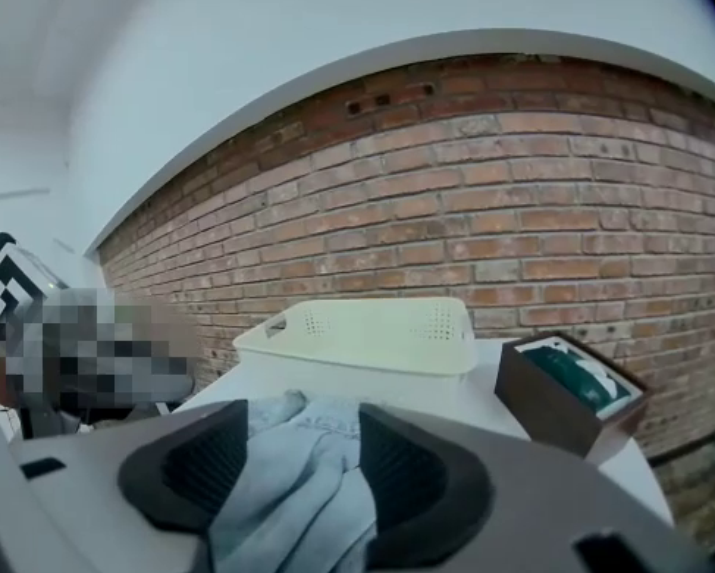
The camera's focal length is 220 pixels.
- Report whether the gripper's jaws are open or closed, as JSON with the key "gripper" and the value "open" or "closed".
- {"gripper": "open"}
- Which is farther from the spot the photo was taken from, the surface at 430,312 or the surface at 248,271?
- The surface at 248,271
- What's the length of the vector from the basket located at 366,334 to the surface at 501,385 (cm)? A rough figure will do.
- 28 cm
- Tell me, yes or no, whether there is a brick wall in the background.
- Yes, there is a brick wall in the background.
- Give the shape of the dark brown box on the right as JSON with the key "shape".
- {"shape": "rectangular"}
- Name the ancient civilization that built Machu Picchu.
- The Inca
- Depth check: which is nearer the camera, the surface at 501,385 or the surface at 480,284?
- The surface at 501,385
